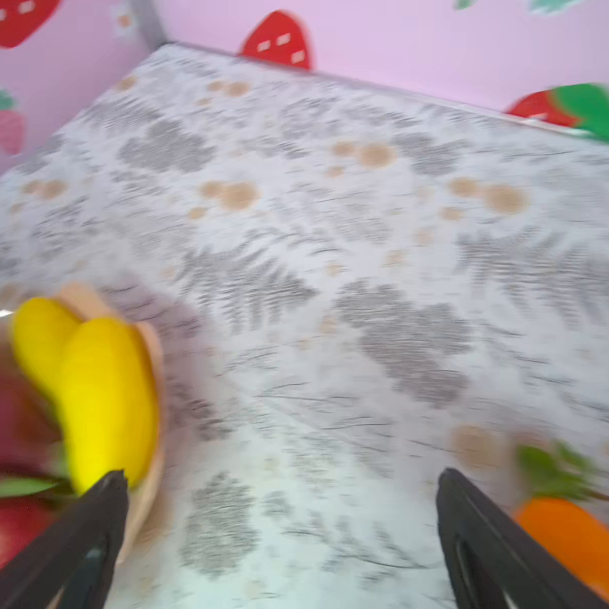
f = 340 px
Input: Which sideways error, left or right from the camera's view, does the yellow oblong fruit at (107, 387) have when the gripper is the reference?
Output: left
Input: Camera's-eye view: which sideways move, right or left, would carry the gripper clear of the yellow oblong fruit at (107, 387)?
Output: right
